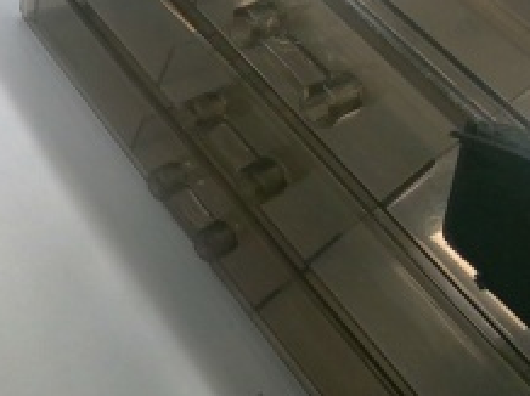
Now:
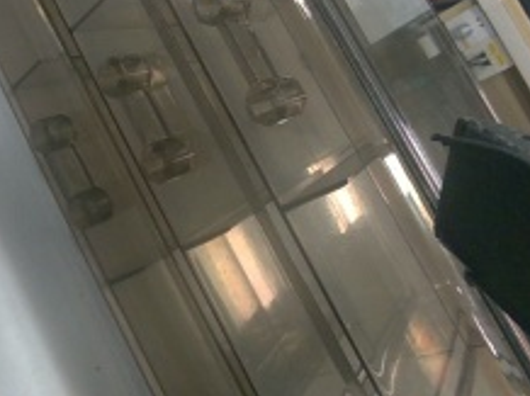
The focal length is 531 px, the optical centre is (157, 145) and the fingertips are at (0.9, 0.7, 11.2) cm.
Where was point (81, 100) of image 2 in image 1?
[184, 146]
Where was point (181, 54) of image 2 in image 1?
[253, 82]
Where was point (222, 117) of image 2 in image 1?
[297, 128]
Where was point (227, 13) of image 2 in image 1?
[258, 32]
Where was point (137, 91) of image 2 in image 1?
[219, 124]
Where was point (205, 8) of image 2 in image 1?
[242, 34]
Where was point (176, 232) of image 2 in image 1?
[297, 249]
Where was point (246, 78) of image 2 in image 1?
[295, 88]
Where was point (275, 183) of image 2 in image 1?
[367, 181]
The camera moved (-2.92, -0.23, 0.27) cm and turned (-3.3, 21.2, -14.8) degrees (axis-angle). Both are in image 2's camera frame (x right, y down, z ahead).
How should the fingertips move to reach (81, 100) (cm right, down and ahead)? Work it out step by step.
In image 1: (184, 146)
Lens distortion: small
Without the rotation = (184, 146) rotated by (3.3, -21.2, 14.8) degrees = (-13, 95)
Disparity in x = -13 - 81 = -94 px
Pixels from centre = -13 - 157 = -170 px
Depth = (focal length * move right - pixels from centre * move ahead) / disparity = (531 * (-2.92) - (-170) * 0.27) / (-94) = (-1550.52 - (-45.9)) / (-94) = -1504.62 / (-94) = 16.0 cm
Right of the camera = (x - centre x) * depth / focal length = (81 - 157) * 16.0 / 531 = -2.3 cm
Down from the camera = (y - centre y) * depth / focal length = (100 - 145) * 16.0 / 531 = -1.4 cm
Offset = (right, down, depth) - fingertips = (-2.3, -1.4, 16.0) - (0.9, 0.7, 11.2) = (-3.2, -2.1, 4.8) cm
If I closed now, would that point be between the fingertips? no
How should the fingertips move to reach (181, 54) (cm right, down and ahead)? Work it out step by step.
In image 1: (253, 82)
Lens distortion: small
Without the rotation = (253, 82) rotated by (3.3, -21.2, 14.8) degrees = (74, 52)
Disparity in x = 74 - 181 = -107 px
Pixels from centre = 74 - 157 = -83 px
Depth = (focal length * move right - pixels from centre * move ahead) / disparity = (531 * (-2.92) - (-83) * 0.27) / (-107) = (-1550.52 - (-22.41)) / (-107) = -1528.11 / (-107) = 14.3 cm
Right of the camera = (x - centre x) * depth / focal length = (181 - 157) * 14.3 / 531 = 0.6 cm
Down from the camera = (y - centre y) * depth / focal length = (54 - 145) * 14.3 / 531 = -2.5 cm
Offset = (right, down, depth) - fingertips = (0.6, -2.5, 14.3) - (0.9, 0.7, 11.2) = (-0.3, -3.2, 3.1) cm
If I closed now, would that point be between the fingertips? no
